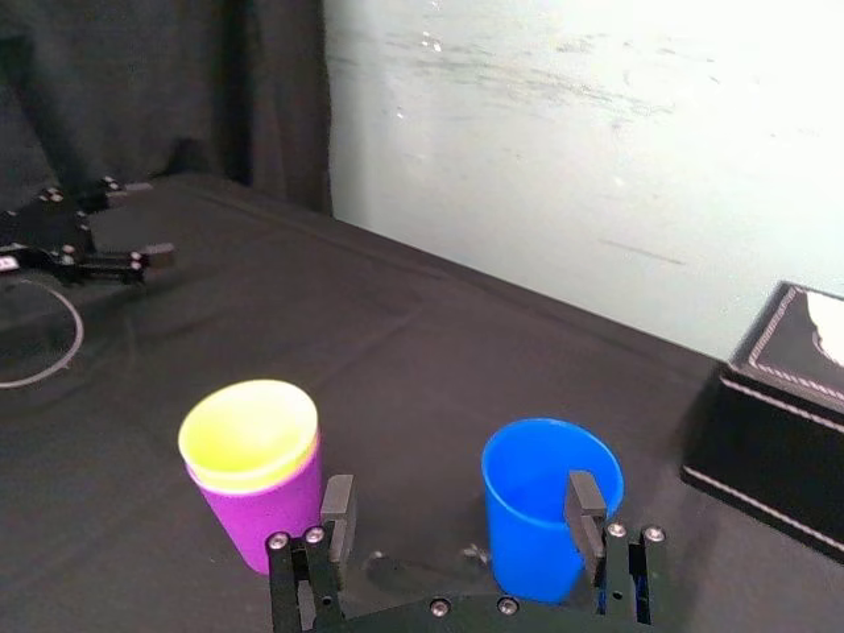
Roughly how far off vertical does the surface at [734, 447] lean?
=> roughly 1°
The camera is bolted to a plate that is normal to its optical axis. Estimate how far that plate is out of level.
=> roughly 57°
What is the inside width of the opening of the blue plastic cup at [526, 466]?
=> roughly 5.9 cm
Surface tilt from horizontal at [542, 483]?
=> roughly 86°
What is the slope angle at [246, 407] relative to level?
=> roughly 74°
